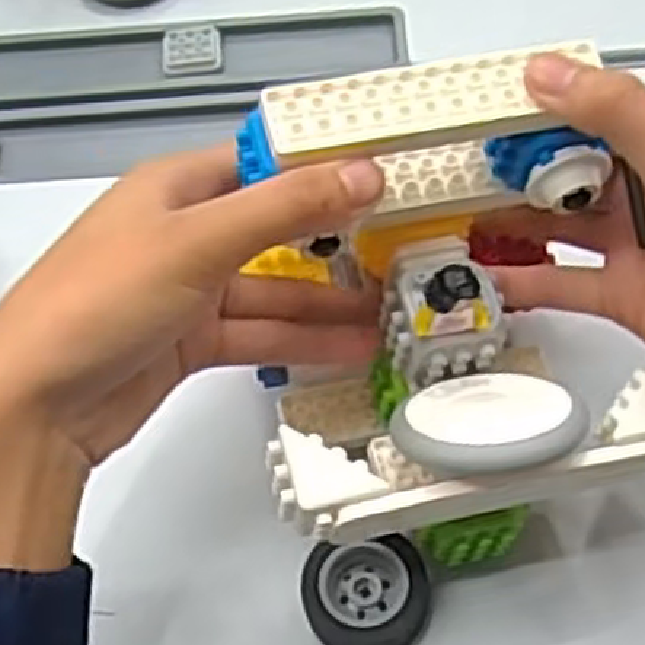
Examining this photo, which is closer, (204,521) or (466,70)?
(466,70)

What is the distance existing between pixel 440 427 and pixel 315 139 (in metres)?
0.092

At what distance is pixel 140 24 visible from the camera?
0.567 metres

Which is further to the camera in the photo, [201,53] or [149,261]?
[201,53]

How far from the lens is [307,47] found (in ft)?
1.802

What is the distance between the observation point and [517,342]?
44.5cm

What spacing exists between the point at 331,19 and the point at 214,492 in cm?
25.1

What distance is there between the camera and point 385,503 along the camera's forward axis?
1.101ft

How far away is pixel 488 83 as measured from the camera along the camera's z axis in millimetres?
341

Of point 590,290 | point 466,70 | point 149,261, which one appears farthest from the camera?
point 590,290

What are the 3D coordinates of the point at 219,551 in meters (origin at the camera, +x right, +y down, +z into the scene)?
(-0.037, 0.083, 0.415)

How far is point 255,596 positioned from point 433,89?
0.187 m

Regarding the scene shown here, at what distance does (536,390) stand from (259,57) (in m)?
0.262

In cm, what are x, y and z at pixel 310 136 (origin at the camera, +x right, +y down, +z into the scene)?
(-0.3, -5.3, 33.0)

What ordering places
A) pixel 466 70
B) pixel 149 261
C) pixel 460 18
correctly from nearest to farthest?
pixel 149 261 → pixel 466 70 → pixel 460 18

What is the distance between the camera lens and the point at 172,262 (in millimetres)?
311

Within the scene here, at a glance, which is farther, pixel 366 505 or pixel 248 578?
pixel 248 578

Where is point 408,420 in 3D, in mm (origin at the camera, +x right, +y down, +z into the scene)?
(26, 29, 347)

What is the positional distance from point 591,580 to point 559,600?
1.4 centimetres

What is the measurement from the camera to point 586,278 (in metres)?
0.395

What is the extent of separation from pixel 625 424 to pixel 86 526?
0.641ft

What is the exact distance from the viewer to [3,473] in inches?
11.68

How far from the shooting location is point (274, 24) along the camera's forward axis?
55.7cm
